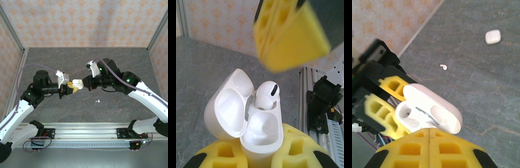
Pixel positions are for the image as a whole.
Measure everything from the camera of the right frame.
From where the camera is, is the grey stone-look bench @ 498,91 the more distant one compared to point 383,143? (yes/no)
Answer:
no
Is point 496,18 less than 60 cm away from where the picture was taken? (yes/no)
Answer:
yes
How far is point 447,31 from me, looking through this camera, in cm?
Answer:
Point 447,31 sits about 56.4 cm away.
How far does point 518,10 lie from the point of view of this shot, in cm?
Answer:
Somewhere near 45.2 cm.
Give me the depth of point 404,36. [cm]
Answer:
It's roughly 70.9 cm from the lens.
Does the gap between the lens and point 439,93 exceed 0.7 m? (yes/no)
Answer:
no
